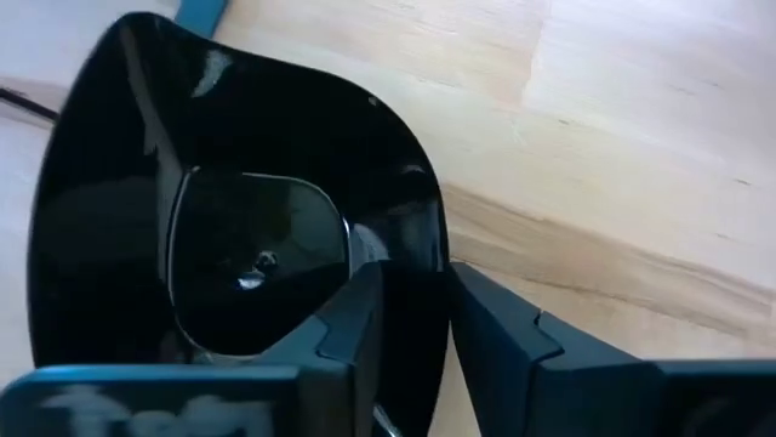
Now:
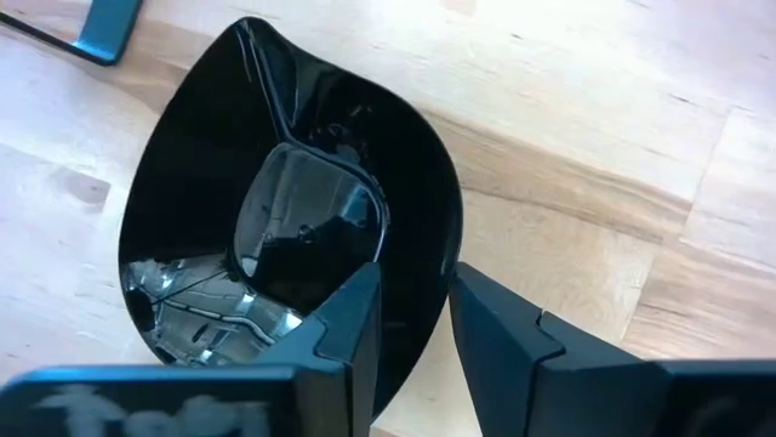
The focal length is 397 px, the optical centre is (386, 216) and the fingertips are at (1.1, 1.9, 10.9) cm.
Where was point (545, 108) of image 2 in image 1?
[596, 191]
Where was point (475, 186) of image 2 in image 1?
[521, 271]
